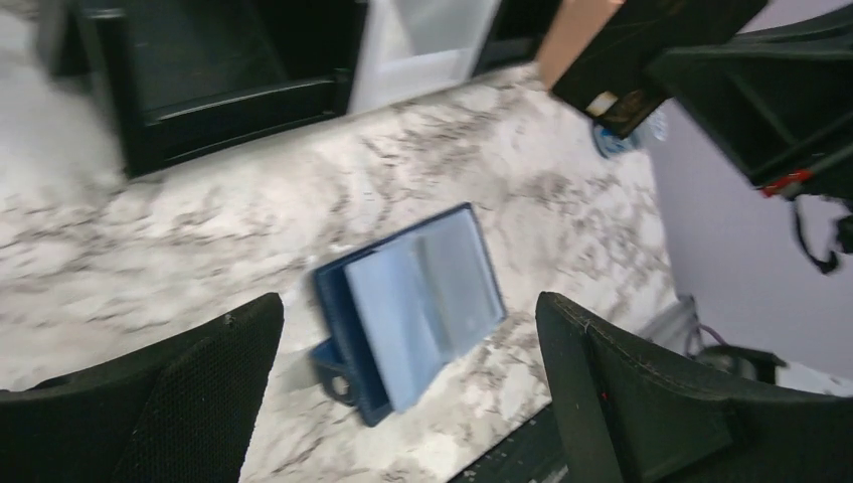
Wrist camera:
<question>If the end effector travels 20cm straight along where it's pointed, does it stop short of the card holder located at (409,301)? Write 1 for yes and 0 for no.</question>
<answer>0</answer>
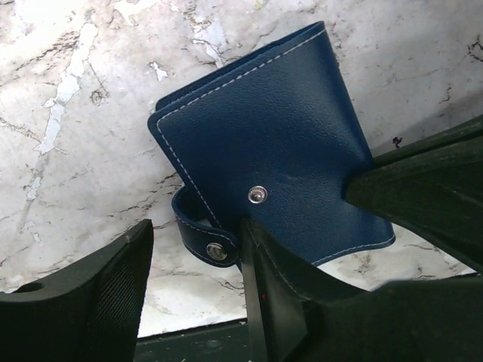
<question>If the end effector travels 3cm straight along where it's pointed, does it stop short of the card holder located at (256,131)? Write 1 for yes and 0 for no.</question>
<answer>0</answer>
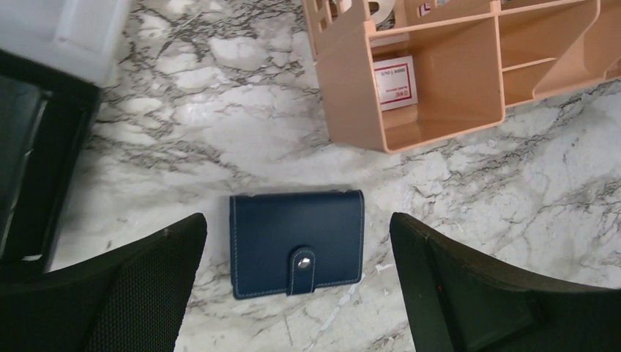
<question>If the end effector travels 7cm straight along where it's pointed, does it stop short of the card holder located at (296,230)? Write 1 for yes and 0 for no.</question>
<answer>0</answer>
